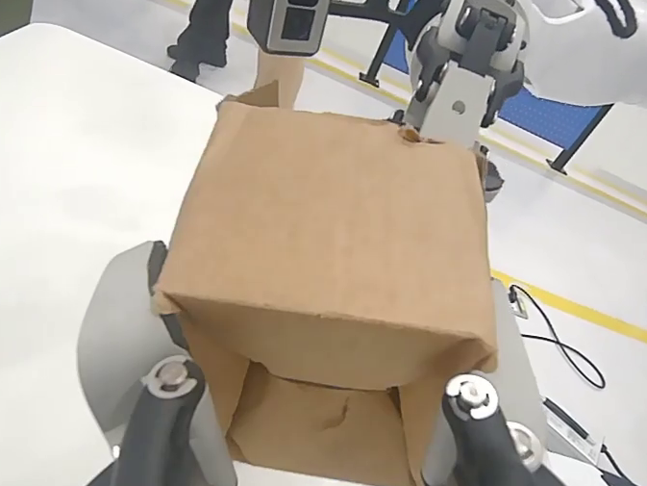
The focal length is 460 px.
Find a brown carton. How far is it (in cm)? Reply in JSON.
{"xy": [327, 284], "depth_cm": 10.7}
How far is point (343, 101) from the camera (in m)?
2.586
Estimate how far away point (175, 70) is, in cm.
200.3
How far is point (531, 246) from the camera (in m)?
2.215
